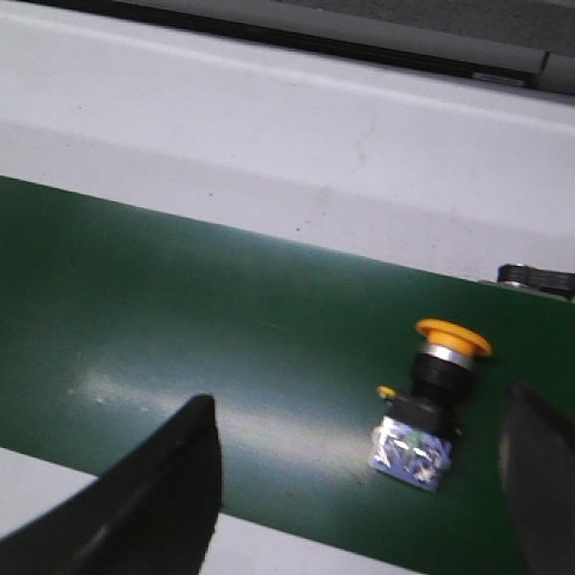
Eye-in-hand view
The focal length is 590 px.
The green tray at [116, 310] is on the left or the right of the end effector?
left
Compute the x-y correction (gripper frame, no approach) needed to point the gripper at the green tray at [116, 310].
134 mm to the left, then 61 mm down
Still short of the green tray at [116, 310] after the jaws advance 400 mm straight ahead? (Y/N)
N
